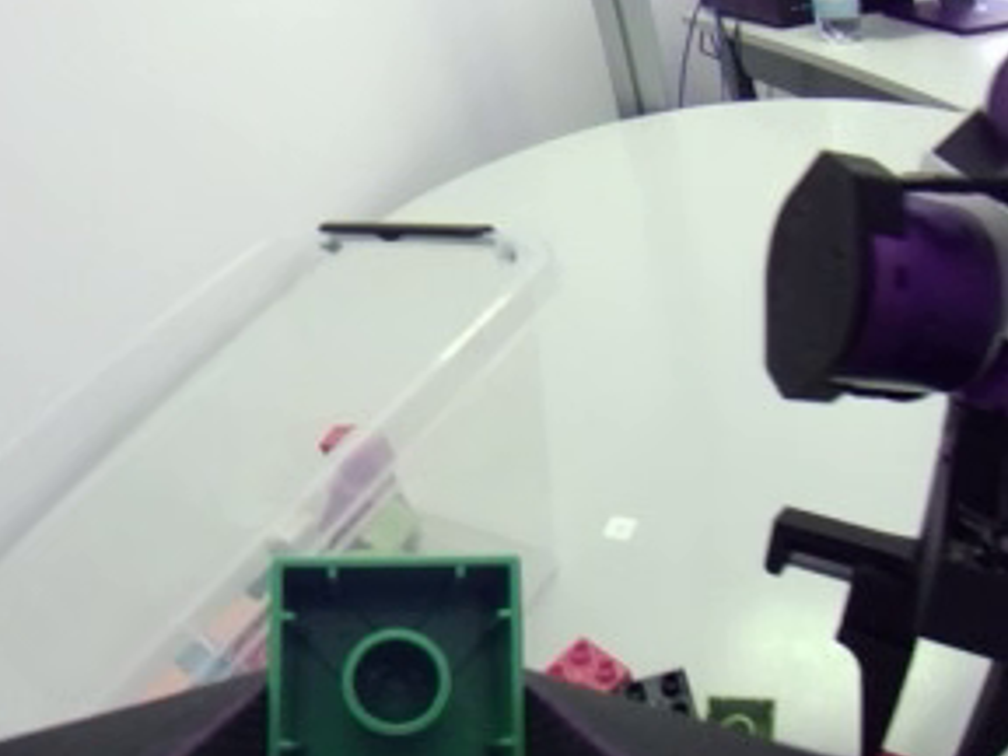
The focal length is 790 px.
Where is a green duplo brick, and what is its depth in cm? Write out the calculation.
Position in the image: (393, 624)
Endpoints: (271, 682), (519, 682)
Size in the image = 519 - 271 = 248 px
True size ≈ 3.1 cm
Distance from the camera = focal length * true size / size in the image = 790 * 3.1 / 248 = 9.9 cm
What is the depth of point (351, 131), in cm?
85.3
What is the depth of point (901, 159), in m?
0.642
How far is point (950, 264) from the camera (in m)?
0.166
